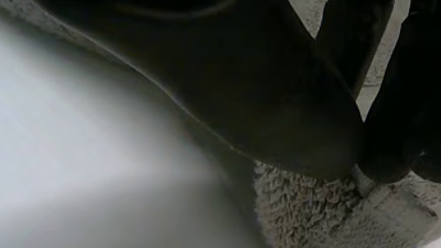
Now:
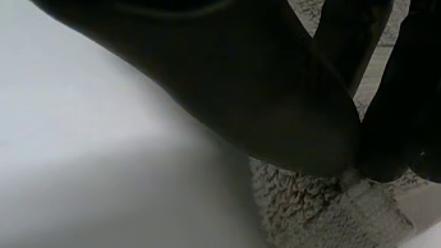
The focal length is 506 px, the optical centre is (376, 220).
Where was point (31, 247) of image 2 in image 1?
out of view
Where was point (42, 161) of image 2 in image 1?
[10, 215]
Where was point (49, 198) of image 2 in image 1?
out of view
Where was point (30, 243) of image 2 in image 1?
out of view
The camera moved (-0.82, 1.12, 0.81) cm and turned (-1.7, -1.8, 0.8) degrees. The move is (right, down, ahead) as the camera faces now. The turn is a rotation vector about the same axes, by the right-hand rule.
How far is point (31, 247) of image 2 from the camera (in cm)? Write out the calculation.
Same point in image 1: out of view, so can't triangulate
Depth ≈ 11.6 cm
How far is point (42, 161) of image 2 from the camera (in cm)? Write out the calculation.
Same point in image 1: (10, 215)
Lens distortion: too large to triangulate
Depth ≈ 12.9 cm
